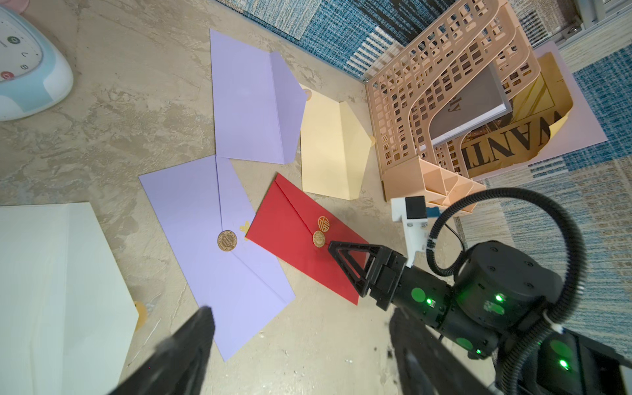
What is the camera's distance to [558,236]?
524 mm

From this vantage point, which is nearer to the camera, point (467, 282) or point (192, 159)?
point (467, 282)

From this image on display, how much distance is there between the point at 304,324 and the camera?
0.307 meters

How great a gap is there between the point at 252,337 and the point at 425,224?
25.8cm

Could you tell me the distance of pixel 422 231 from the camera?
0.295 metres

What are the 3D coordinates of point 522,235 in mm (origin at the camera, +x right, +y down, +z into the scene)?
(568, 108, 576)

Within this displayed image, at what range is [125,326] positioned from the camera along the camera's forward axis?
21.0 centimetres

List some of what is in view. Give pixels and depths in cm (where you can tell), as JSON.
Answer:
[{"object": "purple envelope", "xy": [212, 239], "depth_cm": 27.3}, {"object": "clock", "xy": [23, 68]}]

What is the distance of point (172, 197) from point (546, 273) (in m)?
0.389

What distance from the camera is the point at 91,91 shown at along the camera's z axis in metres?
0.249

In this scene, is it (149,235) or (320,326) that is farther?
(320,326)

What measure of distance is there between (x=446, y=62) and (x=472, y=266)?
1.242 feet

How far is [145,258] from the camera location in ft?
0.763

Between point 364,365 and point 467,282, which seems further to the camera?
point 364,365

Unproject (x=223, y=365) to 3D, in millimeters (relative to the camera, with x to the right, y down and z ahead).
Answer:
(-90, 180, 243)

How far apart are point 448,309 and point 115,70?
469 mm

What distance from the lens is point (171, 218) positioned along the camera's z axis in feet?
0.838

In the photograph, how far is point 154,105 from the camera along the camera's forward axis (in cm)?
28.3
